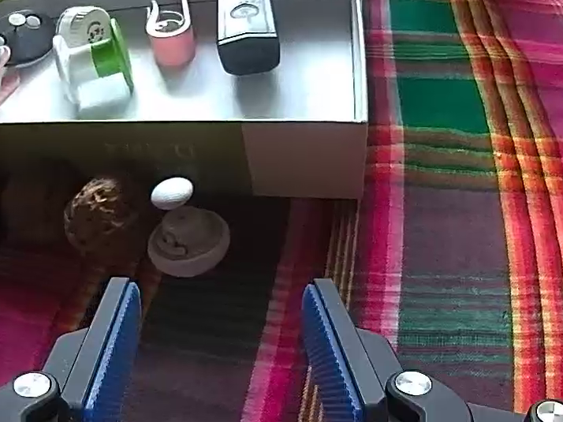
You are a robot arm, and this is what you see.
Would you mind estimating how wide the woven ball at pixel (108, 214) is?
The true width of the woven ball at pixel (108, 214) is 1.1 inches.
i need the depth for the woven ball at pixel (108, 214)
The estimated depth of the woven ball at pixel (108, 214) from the camera is 5.7 inches.
